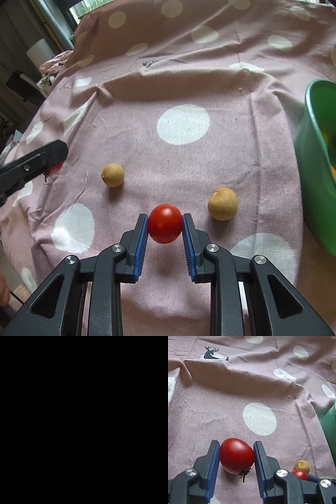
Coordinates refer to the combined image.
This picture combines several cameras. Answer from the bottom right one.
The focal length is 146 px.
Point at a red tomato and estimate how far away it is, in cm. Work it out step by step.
Position in the image: (236, 455)
Endpoints: (220, 446), (252, 466)
Size in pixels = sqrt((252 - 220)^2 + (466 - 446)^2) = 38 px
Physical size: about 3.0 cm
Distance = focal length * physical size / size in pixels = 146 * 3.0 / 38 = 11.5 cm
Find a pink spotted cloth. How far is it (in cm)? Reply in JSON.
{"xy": [190, 396], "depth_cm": 23.9}
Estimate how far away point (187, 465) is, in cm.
17.1
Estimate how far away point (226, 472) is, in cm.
18.4
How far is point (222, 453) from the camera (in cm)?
11.1
